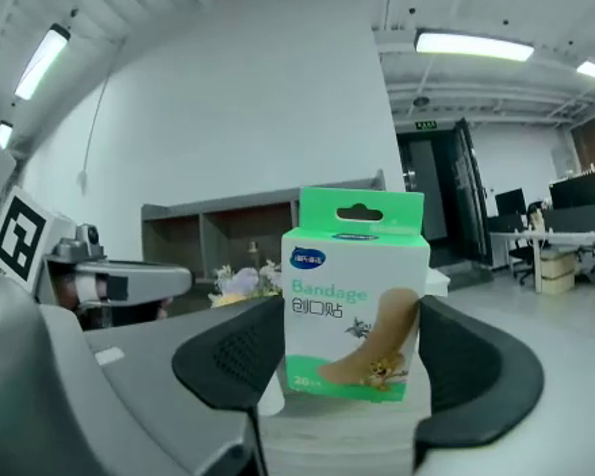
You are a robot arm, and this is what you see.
**Question:** Which would the camera see as farther away: pixel (526,192) or the green-and-white bandage box near (356,292)?
A: pixel (526,192)
B: the green-and-white bandage box near (356,292)
**Answer:** A

**Question:** What's the depth of pixel (468,217) in this frame?
A: 1.34 m
B: 8.14 m
C: 4.46 m
D: 2.45 m
**Answer:** D

**Question:** Which one is closer to the lens, pixel (513,62) or pixel (498,235), in this image?
A: pixel (498,235)
B: pixel (513,62)
**Answer:** B

**Question:** How far is the green-and-white bandage box near (356,292) away from pixel (468,217)?
A: 6.65 m
B: 3.52 m
**Answer:** B

**Question:** checking depth order, pixel (346,330) or pixel (402,119) nearer the camera?
A: pixel (346,330)
B: pixel (402,119)
**Answer:** A

